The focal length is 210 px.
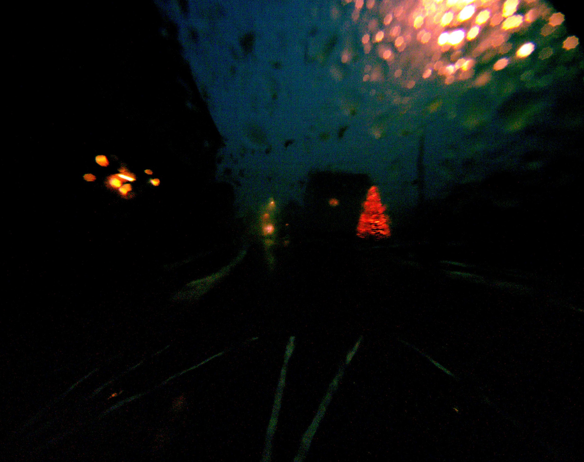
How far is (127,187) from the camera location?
6.62m

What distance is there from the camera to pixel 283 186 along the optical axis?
13855 millimetres

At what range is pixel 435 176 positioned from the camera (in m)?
1.23

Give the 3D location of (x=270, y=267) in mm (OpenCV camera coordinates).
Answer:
(-1036, 1537, 9242)

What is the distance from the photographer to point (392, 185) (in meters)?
1.36

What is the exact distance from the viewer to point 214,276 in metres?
7.03

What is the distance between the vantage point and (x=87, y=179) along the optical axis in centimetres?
531

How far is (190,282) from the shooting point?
621 centimetres

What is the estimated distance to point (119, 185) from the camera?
631 cm

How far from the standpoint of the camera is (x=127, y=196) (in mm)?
6603

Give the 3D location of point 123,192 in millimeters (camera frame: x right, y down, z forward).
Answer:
(-5300, -1279, 6390)

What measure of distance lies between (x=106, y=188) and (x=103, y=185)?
120mm

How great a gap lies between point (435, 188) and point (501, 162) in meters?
12.5

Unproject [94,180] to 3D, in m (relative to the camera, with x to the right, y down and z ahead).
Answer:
(-5.21, -1.39, 5.38)
